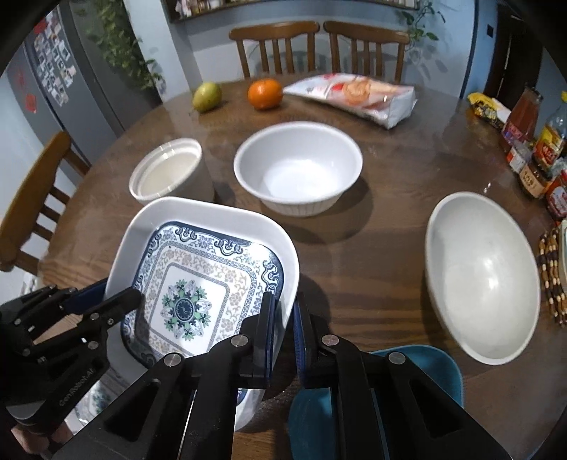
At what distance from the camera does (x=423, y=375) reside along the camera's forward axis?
0.174ft

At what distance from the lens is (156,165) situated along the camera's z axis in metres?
0.206

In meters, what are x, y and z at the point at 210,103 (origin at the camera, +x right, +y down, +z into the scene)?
(-0.139, -0.271, 0.347)

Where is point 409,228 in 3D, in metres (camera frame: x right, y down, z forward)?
(0.128, -0.014, 0.191)

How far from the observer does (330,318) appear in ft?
0.527

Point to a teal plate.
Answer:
(422, 364)

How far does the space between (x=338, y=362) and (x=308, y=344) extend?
15 mm

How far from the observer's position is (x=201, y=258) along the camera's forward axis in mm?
149

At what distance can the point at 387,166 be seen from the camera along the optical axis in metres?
0.236

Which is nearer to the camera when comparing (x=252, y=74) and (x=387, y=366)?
(x=387, y=366)

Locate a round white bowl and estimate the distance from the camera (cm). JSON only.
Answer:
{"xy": [298, 166], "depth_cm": 23.3}

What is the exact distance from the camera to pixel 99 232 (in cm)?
24.1

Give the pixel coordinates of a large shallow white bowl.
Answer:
(482,272)

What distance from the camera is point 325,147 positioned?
8.38 inches

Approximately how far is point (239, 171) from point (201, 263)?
8.8cm

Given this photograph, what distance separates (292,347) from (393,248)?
0.124m

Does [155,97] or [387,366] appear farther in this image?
[155,97]

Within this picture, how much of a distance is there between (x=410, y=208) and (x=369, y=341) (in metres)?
0.145

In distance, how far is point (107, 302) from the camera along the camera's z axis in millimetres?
113

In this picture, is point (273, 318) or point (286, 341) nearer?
point (273, 318)
